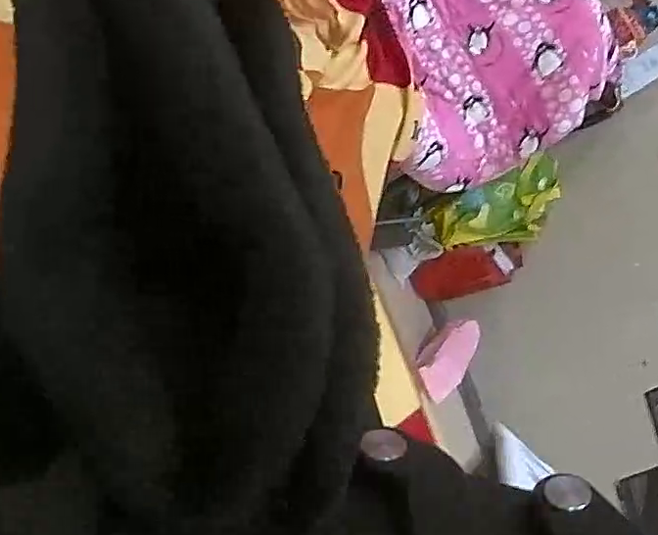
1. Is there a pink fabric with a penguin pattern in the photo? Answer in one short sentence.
Yes, there is a pink fabric printed with penguins.
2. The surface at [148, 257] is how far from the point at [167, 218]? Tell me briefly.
Approximately 7 mm.
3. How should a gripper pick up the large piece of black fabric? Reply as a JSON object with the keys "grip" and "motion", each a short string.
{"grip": "pinch a fold of the cloth firmly", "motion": "lift slowly so it does not snag or drag other things"}
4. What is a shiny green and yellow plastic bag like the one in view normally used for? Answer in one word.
Carrying
